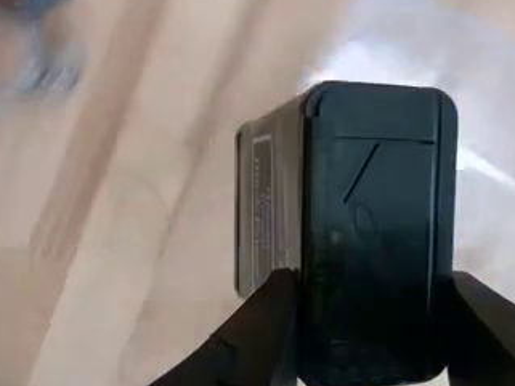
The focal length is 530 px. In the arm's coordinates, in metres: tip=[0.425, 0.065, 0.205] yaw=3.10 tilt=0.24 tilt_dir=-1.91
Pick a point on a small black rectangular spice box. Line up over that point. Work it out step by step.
Small black rectangular spice box: pixel (361, 241)
Spot straight below the gripper: (376, 289)
Offset right in the picture ≈ -0.006 m
Offset up in the picture ≈ 0.013 m
Picture right, in the arm's axes = (cos(yaw), sin(yaw)) = (cos(3.10), sin(3.10)) = (-0.999, 0.042)
Picture up, in the arm's axes = (-sin(yaw), cos(yaw)) = (-0.042, -0.999)
Move = offset right · picture right + offset up · picture up = -0.006 · (-0.999, 0.042) + 0.013 · (-0.042, -0.999) = (0.005, -0.013) m
New position = tip + move = (0.425, 0.065) + (0.005, -0.013) = (0.430, 0.052) m
Distance to move = √(0.005² + (-0.013)²) = 0.014 m
Lined up to begin with (within 0.02 m)? 0.014 < 0.02, so yes
